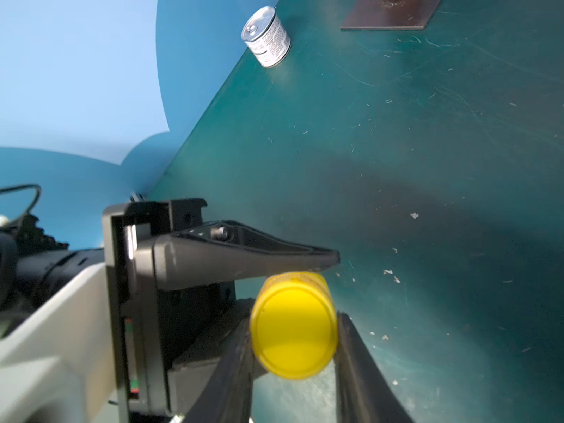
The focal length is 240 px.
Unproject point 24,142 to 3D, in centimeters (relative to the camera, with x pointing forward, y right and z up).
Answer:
(42.6, -45.2, 11.4)

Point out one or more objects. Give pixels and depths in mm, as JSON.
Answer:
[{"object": "desk", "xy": [464, 146], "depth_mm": 233}, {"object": "yellow paint jar", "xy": [299, 281], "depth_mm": 91}, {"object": "lid", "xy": [293, 326], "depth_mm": 90}]

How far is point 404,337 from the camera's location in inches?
8.36

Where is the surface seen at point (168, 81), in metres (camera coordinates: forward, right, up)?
(0.499, -0.240, 0.258)

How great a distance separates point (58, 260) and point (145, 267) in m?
0.073

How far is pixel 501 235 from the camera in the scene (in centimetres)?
19.8

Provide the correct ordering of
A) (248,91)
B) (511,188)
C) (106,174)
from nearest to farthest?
1. (511,188)
2. (248,91)
3. (106,174)

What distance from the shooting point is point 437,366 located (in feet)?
0.640

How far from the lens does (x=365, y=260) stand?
0.821 feet

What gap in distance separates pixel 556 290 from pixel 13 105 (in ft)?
2.358

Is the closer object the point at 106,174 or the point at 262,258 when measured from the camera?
the point at 262,258

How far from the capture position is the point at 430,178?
241mm

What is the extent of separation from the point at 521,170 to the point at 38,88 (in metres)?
0.677

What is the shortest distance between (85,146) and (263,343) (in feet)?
1.854

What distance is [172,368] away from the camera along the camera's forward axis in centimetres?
10.9

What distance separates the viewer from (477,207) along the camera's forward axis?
8.36 inches

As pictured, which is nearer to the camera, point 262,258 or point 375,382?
point 375,382

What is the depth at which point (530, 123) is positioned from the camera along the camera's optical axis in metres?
0.210
